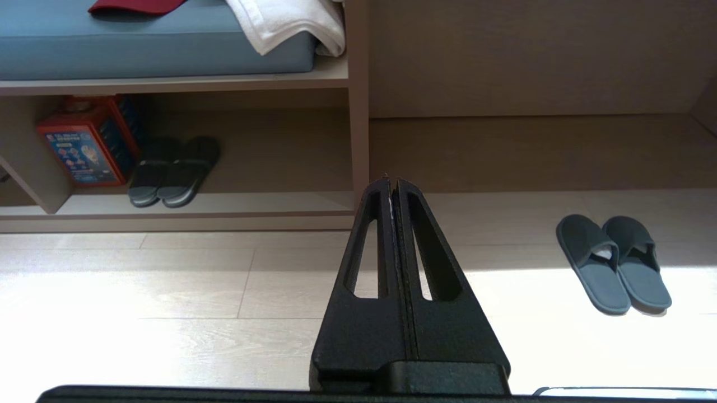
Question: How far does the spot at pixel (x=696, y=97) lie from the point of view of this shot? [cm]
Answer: 124.6 centimetres.

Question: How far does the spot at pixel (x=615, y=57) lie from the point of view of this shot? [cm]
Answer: 115.9 centimetres.

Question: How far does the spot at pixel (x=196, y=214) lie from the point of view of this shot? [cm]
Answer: 92.9 centimetres.

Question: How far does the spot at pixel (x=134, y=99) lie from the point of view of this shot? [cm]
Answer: 108.5 centimetres.

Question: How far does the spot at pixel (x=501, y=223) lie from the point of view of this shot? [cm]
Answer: 97.6 centimetres.

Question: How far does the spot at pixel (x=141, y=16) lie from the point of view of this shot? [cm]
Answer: 65.6 centimetres.

